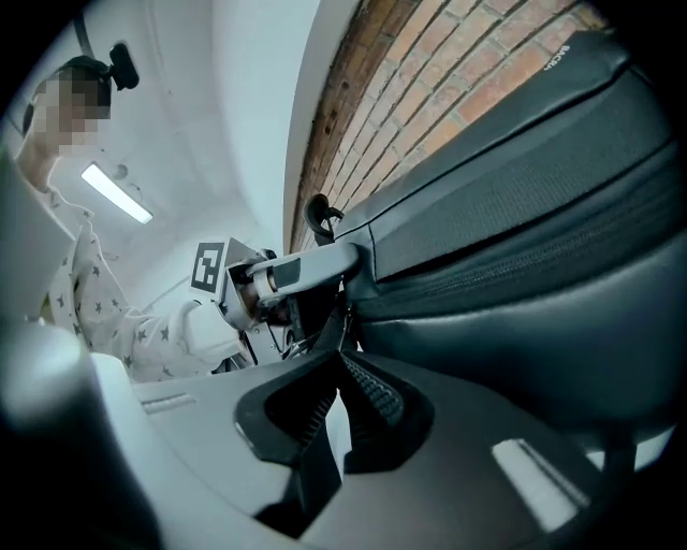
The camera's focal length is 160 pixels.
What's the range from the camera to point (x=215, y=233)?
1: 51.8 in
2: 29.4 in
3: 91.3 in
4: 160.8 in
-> 3: 91.3 in
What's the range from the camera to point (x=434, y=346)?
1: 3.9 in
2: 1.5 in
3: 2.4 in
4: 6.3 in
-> 1: 3.9 in
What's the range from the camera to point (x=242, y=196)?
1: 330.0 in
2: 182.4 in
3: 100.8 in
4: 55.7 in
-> 3: 100.8 in
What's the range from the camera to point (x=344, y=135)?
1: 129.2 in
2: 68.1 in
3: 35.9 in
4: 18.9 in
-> 4: 18.9 in
